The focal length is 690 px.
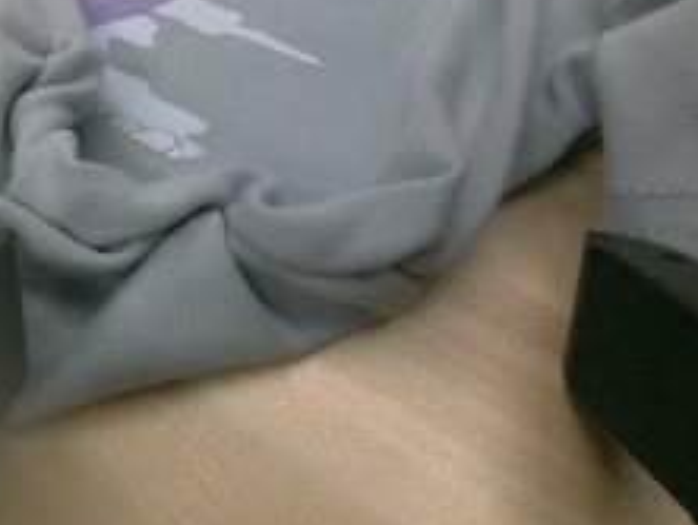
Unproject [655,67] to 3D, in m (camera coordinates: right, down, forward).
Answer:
(0.047, -0.031, 0.115)

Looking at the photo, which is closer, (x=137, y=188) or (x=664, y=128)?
(x=137, y=188)

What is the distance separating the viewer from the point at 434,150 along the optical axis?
0.302 feet

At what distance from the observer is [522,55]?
115 mm

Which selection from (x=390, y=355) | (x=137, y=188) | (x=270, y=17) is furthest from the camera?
(x=270, y=17)

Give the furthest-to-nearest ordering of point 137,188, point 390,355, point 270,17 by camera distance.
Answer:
point 270,17 → point 390,355 → point 137,188

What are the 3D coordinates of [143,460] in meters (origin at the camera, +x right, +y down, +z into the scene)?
(-0.029, 0.028, 0.094)

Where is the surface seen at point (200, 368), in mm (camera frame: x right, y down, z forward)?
(-22, 15, 99)

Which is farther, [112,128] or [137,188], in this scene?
[112,128]

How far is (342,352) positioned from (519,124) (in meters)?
0.045

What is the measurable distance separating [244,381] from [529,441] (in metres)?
0.041

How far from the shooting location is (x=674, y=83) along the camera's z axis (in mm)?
116

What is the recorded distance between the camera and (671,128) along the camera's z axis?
0.382 feet

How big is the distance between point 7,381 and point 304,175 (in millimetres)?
59

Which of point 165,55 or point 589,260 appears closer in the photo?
point 589,260

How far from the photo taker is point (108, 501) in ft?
0.300

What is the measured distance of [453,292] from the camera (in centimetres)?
11.4

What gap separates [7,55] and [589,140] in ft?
0.318

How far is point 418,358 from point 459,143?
1.32 inches

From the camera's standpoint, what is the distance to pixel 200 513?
93 mm

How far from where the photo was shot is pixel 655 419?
0.082m

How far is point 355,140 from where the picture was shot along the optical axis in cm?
12.1
